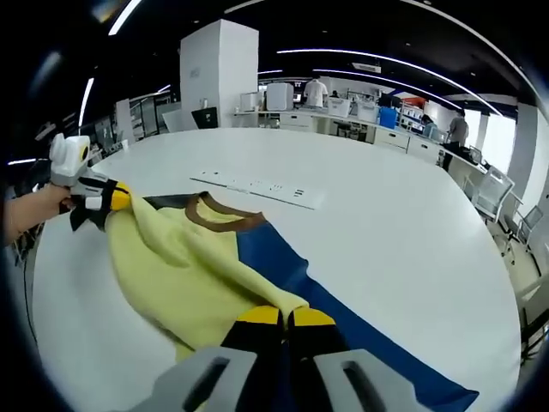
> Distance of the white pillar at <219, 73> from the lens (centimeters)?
Depth: 182.4 centimeters.
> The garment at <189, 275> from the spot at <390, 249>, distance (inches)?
9.3 inches or so.
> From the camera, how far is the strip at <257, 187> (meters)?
0.329 meters or so.
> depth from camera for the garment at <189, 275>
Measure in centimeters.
It's 14.9 centimeters away.
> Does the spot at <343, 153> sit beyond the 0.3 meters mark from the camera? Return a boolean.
True
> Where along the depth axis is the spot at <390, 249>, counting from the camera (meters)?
Its depth is about 0.206 meters.
